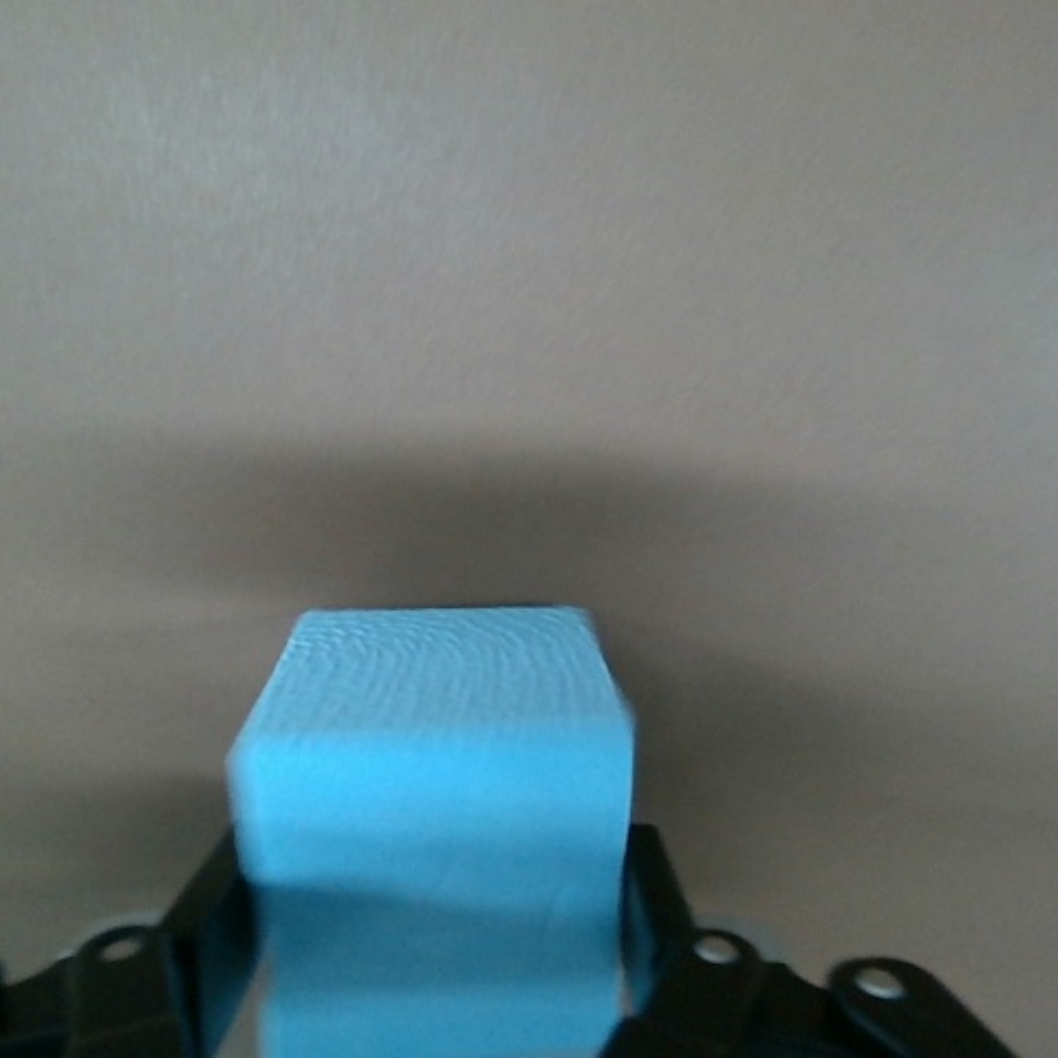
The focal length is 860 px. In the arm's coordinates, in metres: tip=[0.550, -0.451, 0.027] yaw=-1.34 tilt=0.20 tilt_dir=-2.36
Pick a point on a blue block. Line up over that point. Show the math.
Blue block: at (433, 827)
Going straight down, the gripper lands at: (444, 861)
Gap right in the picture: about -0.002 m
Gap up in the picture: about 0.025 m
Picture right, in the arm's axes = (cos(yaw), sin(yaw)) = (cos(-1.34), sin(-1.34)) = (0.229, -0.973)
Picture up, in the arm's axes = (-sin(yaw), cos(yaw)) = (0.973, 0.229)
Move = gap right * picture right + gap up * picture up = -0.002 * (0.229, -0.973) + 0.025 * (0.973, 0.229) = (0.024, 0.008) m
New position = tip + move = (0.550, -0.451) + (0.024, 0.008) = (0.574, -0.443) m
Length of the move = sqrt(0.024^2 + 0.008^2) = 0.025 m
Lined up before the move (within 0.02 m)? 0.025 >= 0.02, so no
